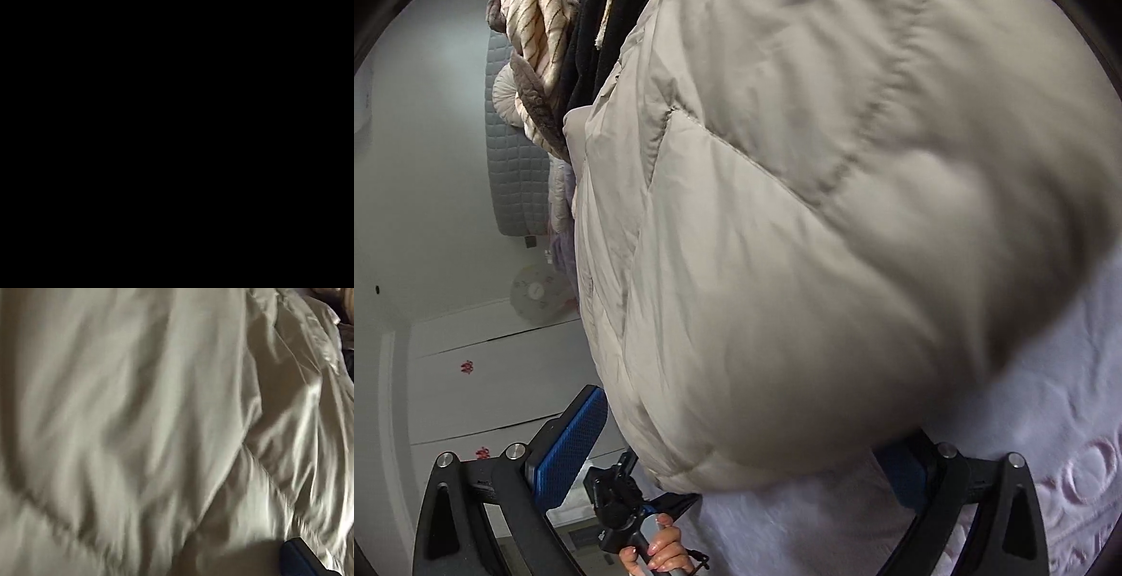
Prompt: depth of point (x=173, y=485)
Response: The depth is 8.5 centimetres.

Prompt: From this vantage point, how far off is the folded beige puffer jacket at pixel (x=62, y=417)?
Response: Around 6.8 centimetres.

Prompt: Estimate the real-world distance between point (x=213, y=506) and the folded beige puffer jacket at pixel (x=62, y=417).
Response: Approximately 5.4 centimetres.

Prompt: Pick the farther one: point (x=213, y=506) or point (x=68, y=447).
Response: Point (x=213, y=506).

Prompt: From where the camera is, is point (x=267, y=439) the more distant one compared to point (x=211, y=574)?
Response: Yes

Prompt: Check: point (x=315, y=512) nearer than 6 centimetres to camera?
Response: No

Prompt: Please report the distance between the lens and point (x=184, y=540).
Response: Roughly 8.6 centimetres.

